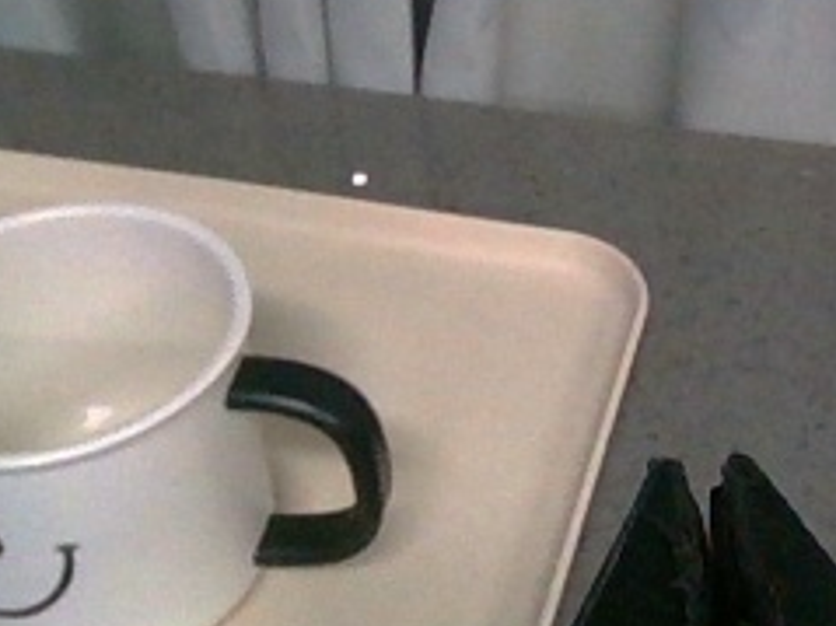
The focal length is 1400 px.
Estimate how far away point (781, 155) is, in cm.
55.4
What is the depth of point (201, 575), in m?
0.342
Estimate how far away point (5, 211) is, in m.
0.524
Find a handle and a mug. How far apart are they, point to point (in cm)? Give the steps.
Handle: at (292, 389), depth ≈ 32.8 cm
Mug: at (57, 396), depth ≈ 38.0 cm
Difference in the image plane ≈ 7.6 cm
Depth difference = 38.0 − 32.8 = 5.2 cm
Total distance = √(difference in the image plane² + depth difference²) = √(7.6² + 5.2²) = 9.2 cm
